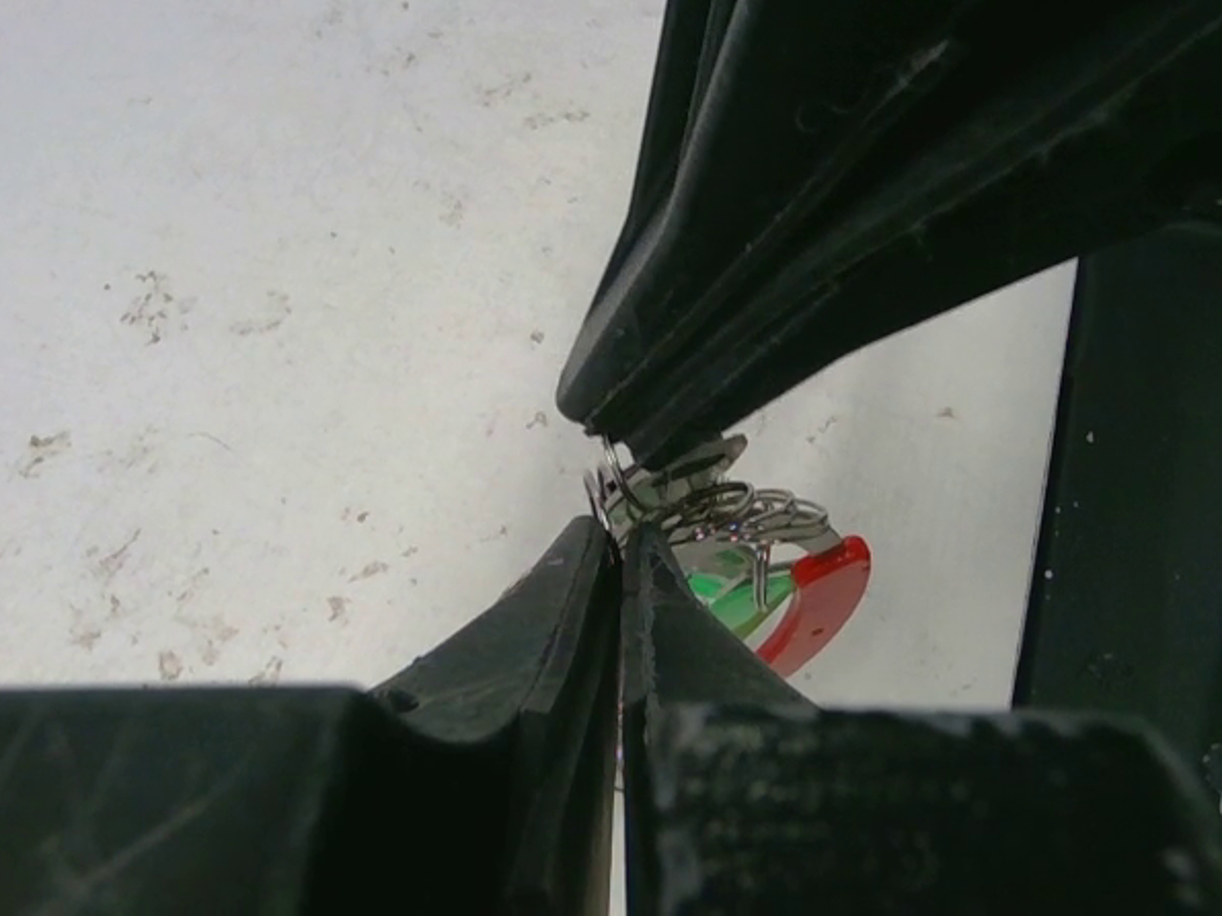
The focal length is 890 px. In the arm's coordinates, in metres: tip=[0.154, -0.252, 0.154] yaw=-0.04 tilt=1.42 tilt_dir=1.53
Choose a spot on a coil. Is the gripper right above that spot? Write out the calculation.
Coil: at (752, 518)
Spot straight below the gripper: (619, 534)
Error right in the picture ≈ 0.024 m
Error up in the picture ≈ 0.010 m
Picture right, in the arm's axes = (cos(yaw), sin(yaw)) = (cos(-0.04), sin(-0.04)) = (0.999, -0.040)
Picture up, in the arm's axes = (-sin(yaw), cos(yaw)) = (0.040, 0.999)
Move = error right × picture right + error up × picture up = 0.024 × (0.999, -0.040) + 0.010 × (0.040, 0.999) = (0.024, 0.009) m
New position = tip + move = (0.154, -0.252) + (0.024, 0.009) = (0.178, -0.243) m
Length of the move = √(0.024² + 0.009²) = 0.026 m
Lined up (within 0.02 m)? 0.026 ≥ 0.02, so no
